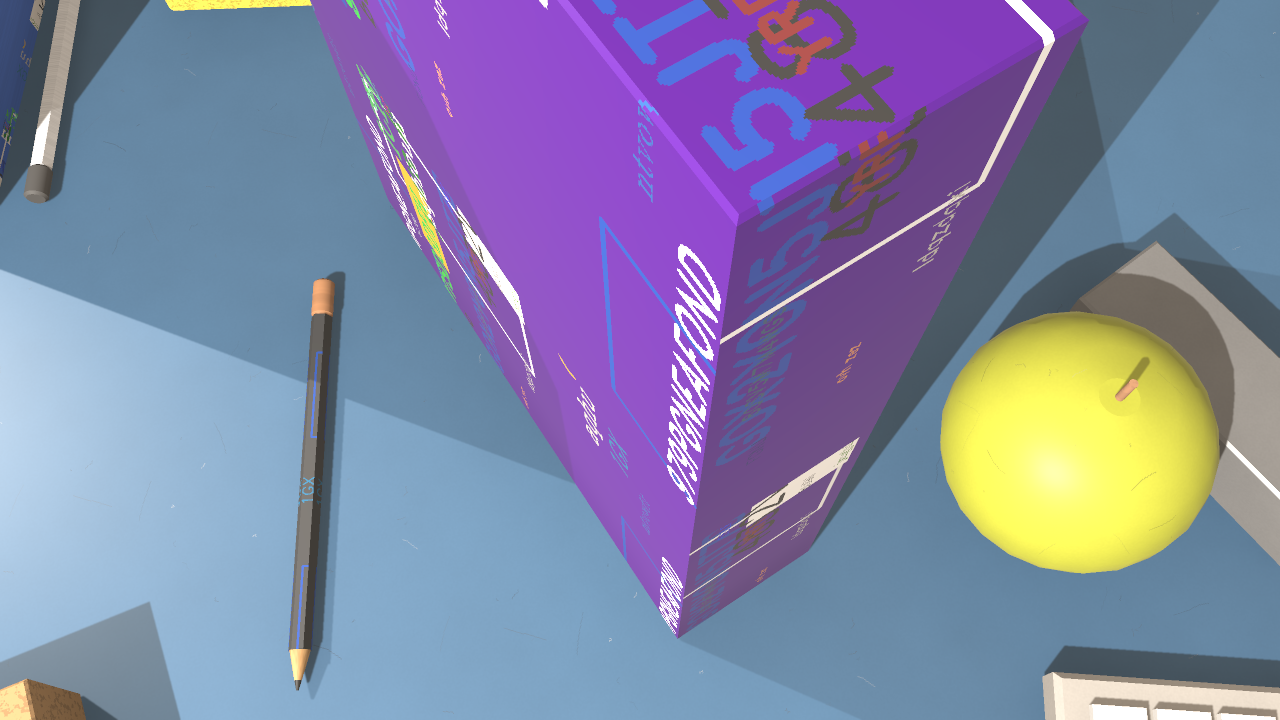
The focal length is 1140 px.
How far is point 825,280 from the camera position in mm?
160

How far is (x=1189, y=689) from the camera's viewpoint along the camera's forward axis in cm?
34.7

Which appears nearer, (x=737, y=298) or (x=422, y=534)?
(x=737, y=298)

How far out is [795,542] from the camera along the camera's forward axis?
346mm

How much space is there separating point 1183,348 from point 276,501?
0.31 meters

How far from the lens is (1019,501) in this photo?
0.33 metres

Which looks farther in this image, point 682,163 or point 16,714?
point 16,714

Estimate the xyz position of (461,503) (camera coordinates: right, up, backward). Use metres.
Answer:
(-0.060, -0.048, -0.386)

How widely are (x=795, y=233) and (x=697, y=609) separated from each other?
0.724ft

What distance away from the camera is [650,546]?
31.2 cm

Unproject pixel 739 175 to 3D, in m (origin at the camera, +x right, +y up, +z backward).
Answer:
(0.011, 0.021, -0.129)

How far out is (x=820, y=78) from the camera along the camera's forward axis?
0.440 ft

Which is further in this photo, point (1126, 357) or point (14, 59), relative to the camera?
point (14, 59)

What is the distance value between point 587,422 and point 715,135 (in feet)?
0.56

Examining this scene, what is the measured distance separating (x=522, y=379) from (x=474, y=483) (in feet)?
0.15

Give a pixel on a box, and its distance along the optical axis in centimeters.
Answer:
[699, 230], 13.9 centimeters

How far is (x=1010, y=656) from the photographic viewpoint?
36.5cm

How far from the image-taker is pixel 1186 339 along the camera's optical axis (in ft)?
1.24
